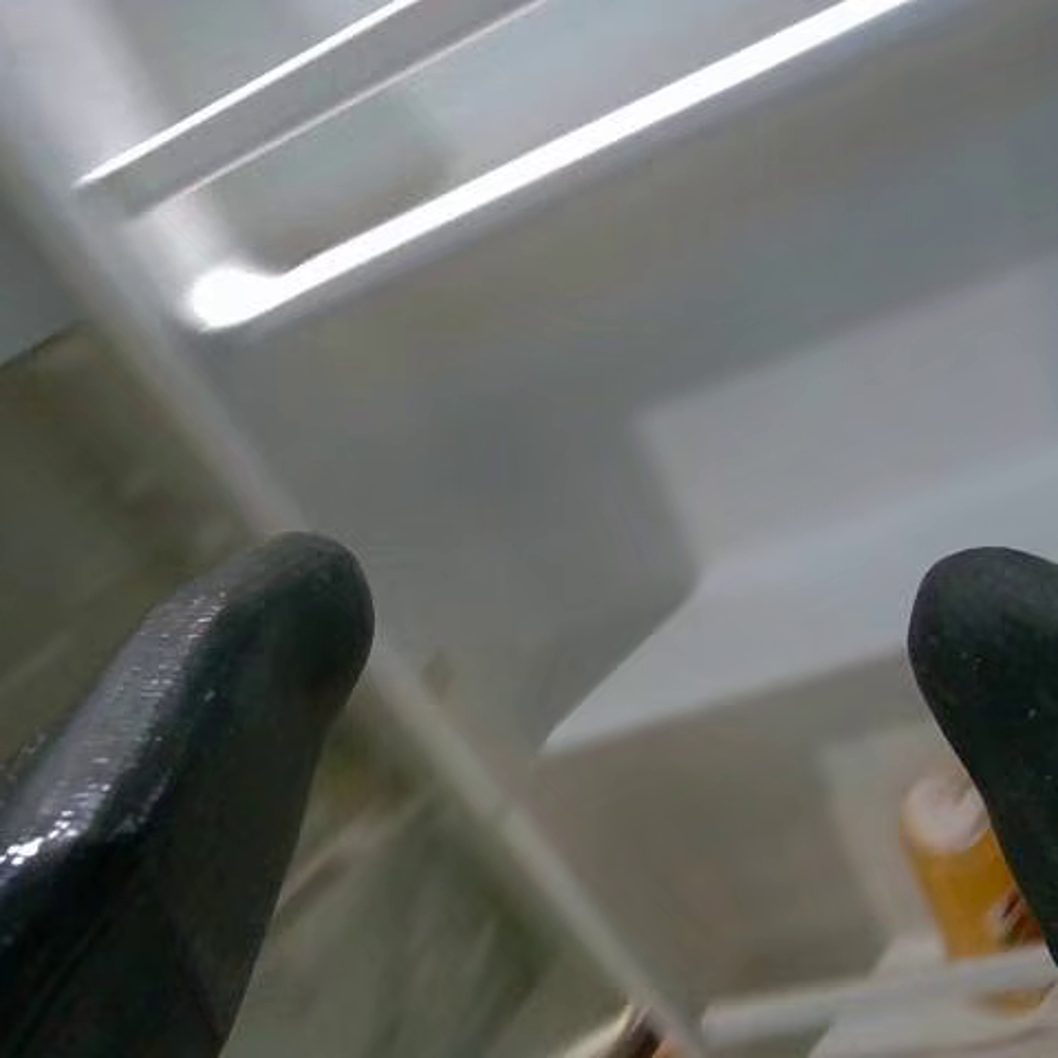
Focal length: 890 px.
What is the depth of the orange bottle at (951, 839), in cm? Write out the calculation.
Actual size ≈ 9.8 cm
Opposite edges: (926, 776), (998, 952)
Size in the image = √((998 - 926)² + (952 - 776)²) = 190 px
Distance = focal length × actual size / size in the image = 890 × 9.8 / 190 = 45.9 cm
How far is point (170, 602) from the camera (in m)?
0.08
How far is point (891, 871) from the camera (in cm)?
50.7
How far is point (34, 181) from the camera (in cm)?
22.6
